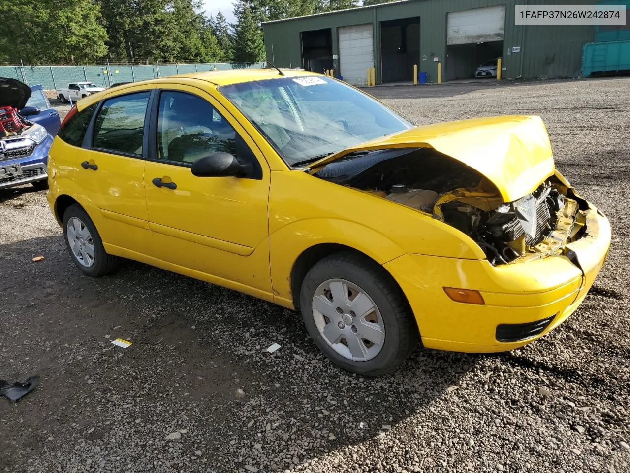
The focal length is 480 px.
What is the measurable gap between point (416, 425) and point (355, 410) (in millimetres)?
331

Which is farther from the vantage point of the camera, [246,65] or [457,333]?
[246,65]

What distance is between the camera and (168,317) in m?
3.73

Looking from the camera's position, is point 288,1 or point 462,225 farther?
point 288,1

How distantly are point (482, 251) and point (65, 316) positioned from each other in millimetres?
3305

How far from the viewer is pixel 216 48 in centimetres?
6831

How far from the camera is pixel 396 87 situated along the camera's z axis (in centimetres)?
3178

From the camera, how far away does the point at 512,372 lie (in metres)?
2.76

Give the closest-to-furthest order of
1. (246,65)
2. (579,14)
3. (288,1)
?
(579,14) → (246,65) → (288,1)

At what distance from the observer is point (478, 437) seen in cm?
232

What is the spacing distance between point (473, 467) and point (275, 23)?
4203 centimetres

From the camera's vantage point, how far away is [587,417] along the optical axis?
2371 millimetres

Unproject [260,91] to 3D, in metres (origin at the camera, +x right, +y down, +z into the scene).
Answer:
(-0.40, -1.05, 3.47)

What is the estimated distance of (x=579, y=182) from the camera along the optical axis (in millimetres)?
6449

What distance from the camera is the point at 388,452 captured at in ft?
7.49

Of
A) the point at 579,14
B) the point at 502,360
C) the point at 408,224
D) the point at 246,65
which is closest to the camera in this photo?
the point at 408,224

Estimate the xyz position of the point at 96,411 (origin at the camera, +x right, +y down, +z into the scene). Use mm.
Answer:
(-1239, 991, 2713)

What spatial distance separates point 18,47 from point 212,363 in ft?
189

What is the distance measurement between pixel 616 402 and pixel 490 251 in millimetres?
997

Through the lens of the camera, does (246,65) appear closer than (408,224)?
No

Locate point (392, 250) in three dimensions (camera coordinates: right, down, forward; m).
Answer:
(0.39, 0.07, 2.45)

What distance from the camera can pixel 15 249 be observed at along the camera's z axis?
561 centimetres

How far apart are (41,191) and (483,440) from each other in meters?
8.85
